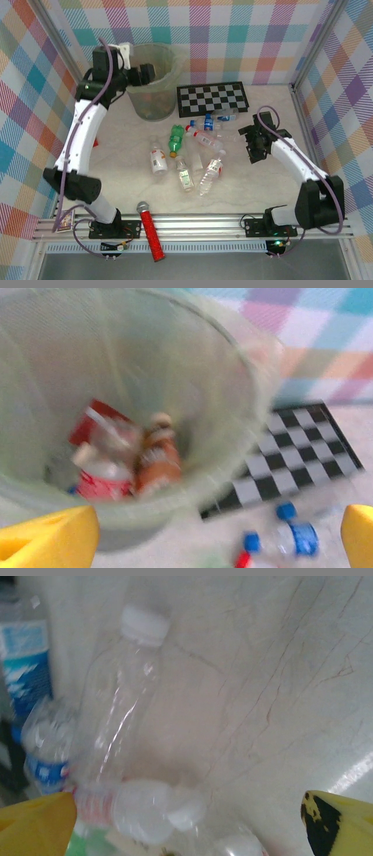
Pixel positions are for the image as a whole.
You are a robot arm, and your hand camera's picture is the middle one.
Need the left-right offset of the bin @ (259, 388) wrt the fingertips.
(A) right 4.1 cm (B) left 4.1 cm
(A) right 4.1 cm
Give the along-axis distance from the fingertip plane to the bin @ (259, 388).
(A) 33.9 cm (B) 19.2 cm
(B) 19.2 cm
